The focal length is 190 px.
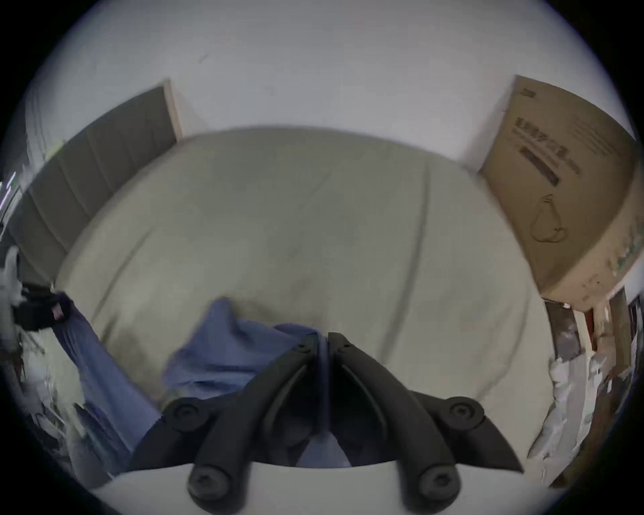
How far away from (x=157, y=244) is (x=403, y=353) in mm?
465

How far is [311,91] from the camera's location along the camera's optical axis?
1.746 feet

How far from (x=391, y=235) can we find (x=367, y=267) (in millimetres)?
85

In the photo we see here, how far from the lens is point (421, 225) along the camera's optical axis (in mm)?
334

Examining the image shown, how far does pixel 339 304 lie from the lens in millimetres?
242

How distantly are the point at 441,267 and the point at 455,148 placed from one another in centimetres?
62.7

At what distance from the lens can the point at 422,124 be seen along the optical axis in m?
0.533

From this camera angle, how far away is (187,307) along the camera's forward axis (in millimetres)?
226

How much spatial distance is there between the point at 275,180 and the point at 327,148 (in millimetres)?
230

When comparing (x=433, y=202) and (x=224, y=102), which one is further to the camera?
(x=224, y=102)

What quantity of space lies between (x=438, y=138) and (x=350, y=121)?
35.1cm

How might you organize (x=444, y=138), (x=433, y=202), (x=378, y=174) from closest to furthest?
(x=433, y=202), (x=378, y=174), (x=444, y=138)

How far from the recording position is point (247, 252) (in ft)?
0.935

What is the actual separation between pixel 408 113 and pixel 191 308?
0.834 metres

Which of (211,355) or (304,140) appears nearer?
(211,355)

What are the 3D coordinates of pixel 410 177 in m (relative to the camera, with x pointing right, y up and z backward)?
(0.235, 0.214, -0.443)

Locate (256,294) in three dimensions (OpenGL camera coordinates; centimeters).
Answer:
(-8.8, -4.9, -24.6)

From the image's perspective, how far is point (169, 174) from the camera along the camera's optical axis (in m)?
0.466

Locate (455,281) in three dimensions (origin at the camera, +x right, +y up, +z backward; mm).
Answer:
(220, -38, -263)

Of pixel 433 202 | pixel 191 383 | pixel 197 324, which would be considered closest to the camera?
pixel 191 383

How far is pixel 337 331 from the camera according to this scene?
0.221 metres

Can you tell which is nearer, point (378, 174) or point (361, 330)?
point (361, 330)

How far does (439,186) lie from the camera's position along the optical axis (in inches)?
17.03
